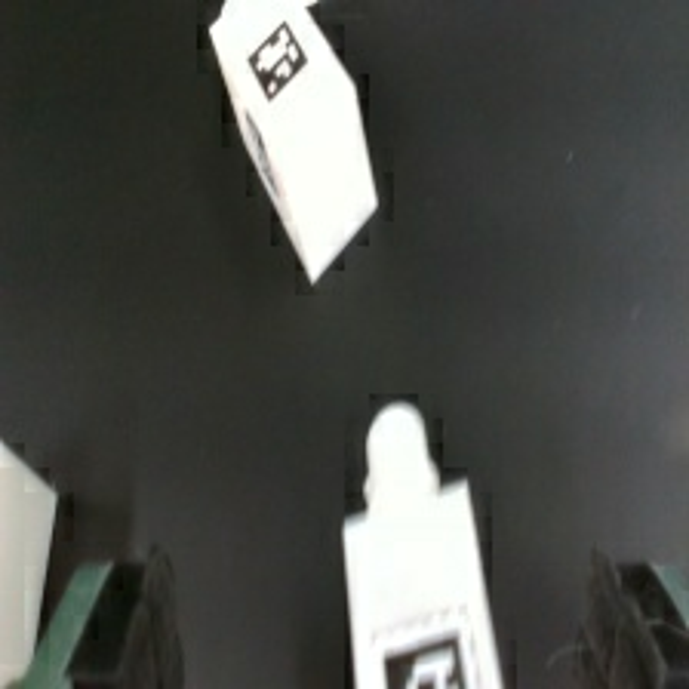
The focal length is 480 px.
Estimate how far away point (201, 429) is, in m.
0.202
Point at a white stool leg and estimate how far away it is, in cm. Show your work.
Position in the image: (416, 573)
Opposite edges: (346, 551), (478, 542)
Span in the image = sqrt((478 - 346)^2 + (551 - 542)^2) = 132 px
Physical span: about 3.7 cm
Depth = focal length * physical span / span in the image = 480 * 3.7 / 132 = 13.5 cm
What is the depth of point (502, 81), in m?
0.229
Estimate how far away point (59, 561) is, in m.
0.195
